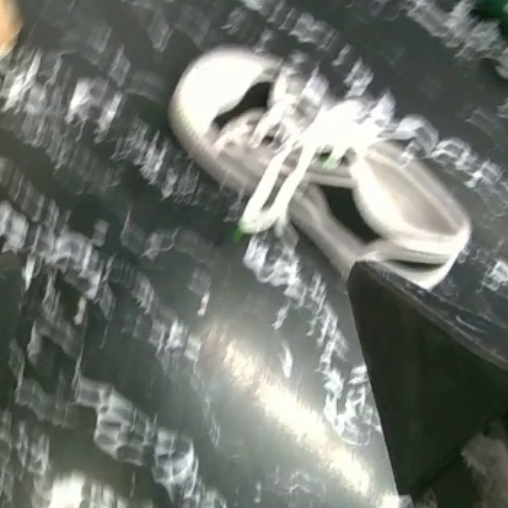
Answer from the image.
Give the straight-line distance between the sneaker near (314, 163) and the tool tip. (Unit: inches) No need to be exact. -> Approx. 10 in
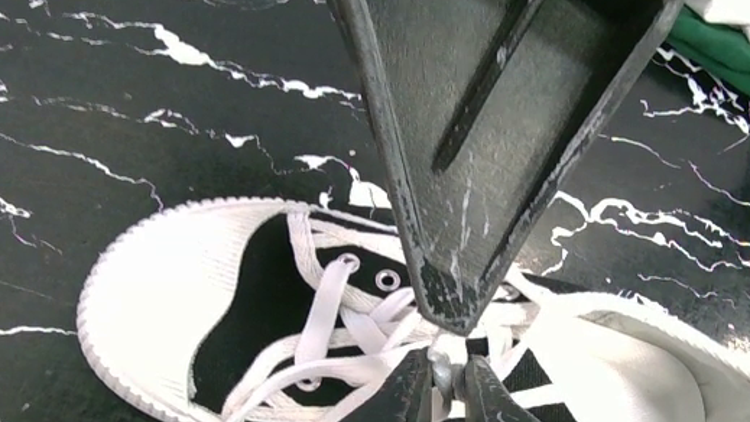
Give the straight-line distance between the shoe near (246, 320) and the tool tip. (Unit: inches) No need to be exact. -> Approx. 3 in
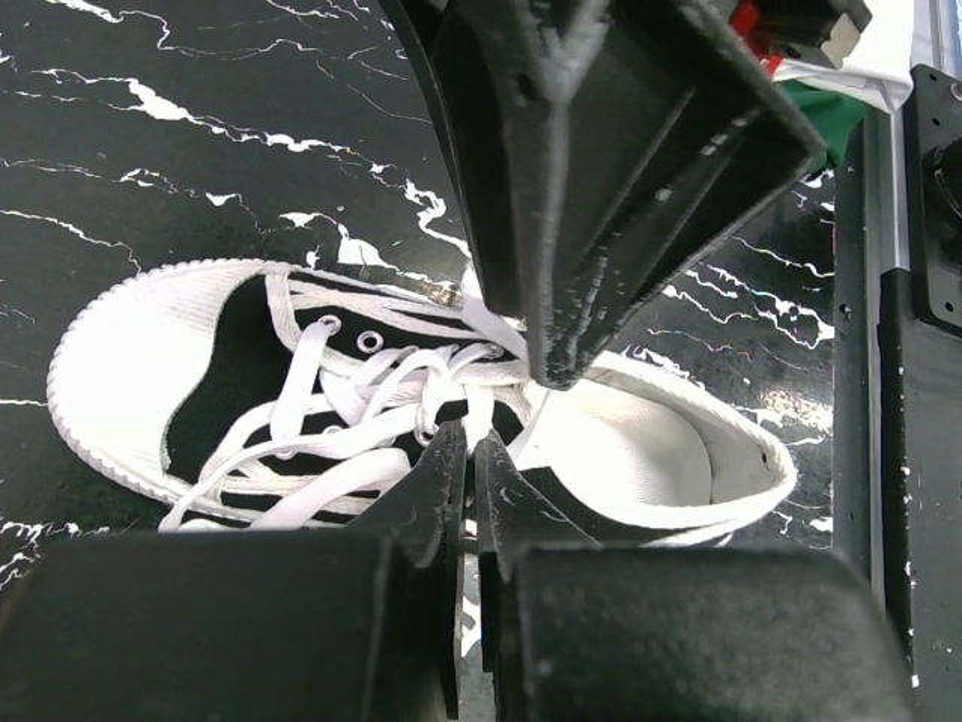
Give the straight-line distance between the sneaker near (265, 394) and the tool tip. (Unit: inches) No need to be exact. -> Approx. 3 in
